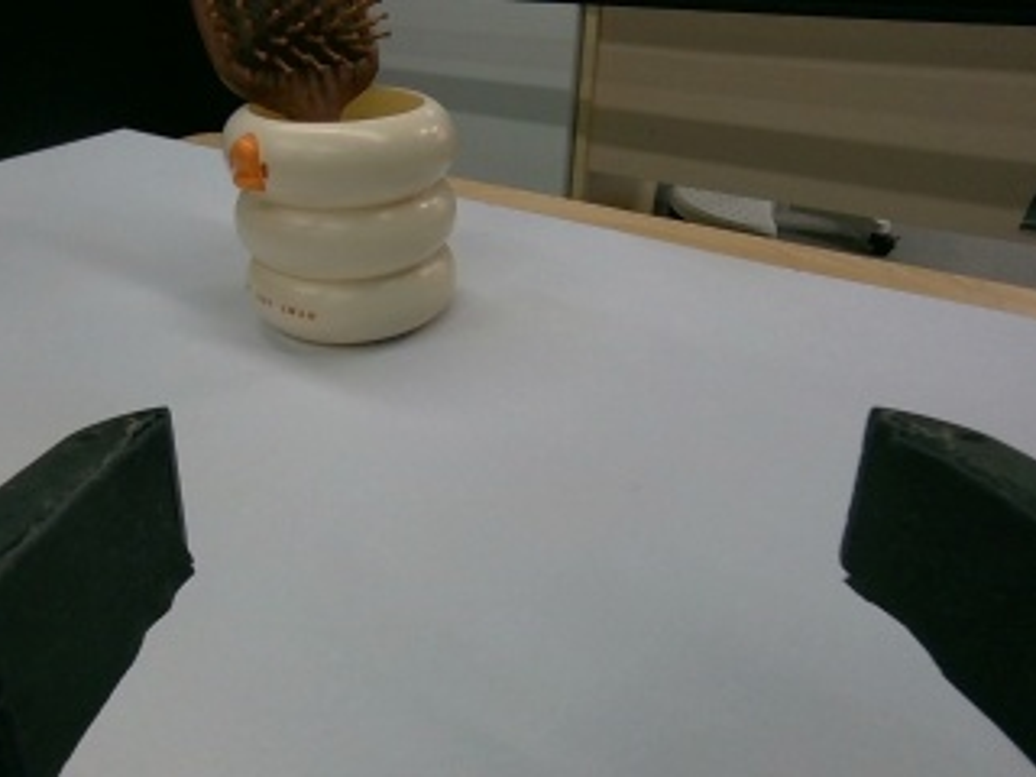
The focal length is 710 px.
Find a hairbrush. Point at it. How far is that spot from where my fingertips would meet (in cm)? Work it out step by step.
Where the fingertips would meet: at (504, 428), depth ≈ 11.2 cm
Hairbrush: at (289, 46), depth ≈ 29.7 cm
Forward = object depth - fingertip depth = 29.7 - 11.2 = 18.5 cm
Right of the fingertips ≈ -7.6 cm
Down from the fingertips ≈ -15.1 cm
Distance = √(forward² + right² + down²) = √(18.5² + (-7.6)² + (-15.1)²) = 25.1 cm
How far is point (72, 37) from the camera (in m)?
1.007
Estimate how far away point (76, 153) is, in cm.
60.6
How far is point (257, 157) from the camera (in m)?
0.278
